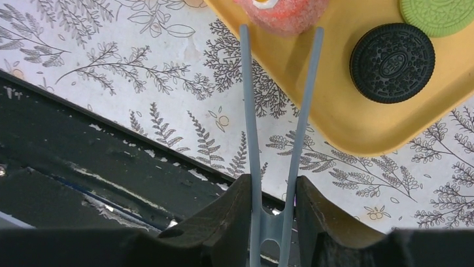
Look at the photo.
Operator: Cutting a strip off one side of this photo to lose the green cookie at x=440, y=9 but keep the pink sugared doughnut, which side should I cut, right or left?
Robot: Right
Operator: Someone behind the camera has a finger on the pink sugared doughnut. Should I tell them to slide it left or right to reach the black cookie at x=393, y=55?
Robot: Right
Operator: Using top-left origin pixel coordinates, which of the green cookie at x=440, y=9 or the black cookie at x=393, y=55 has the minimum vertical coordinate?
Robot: The green cookie
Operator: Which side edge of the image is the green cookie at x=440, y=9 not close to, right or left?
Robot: Left
